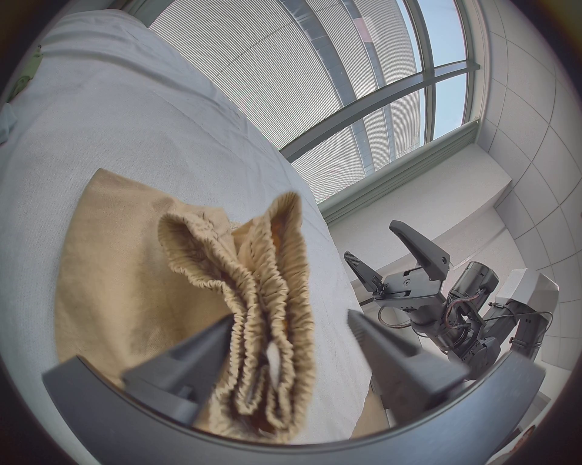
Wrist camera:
**Can you tell how far the point at <428, 160> is from the camera (cm)? Just the number.**
143.5

**What's the camera depth reading for the point at <177, 176> (cm)? Just the number.**
19.8

**Camera distance of the point at <248, 115> (cm)? Just the number.**
93.4

**Give me the difference in range between the point at <341, 126> and the point at <223, 205>, the first being farther. [cm] Just the number.**
80.4

**From the viewpoint of this shot, is the point at <204, 189> under 10 centimetres away? True or false?**
false

**How far is it from the point at <248, 115> over to the point at <428, 160> (cm)? Just the number.**
204.3

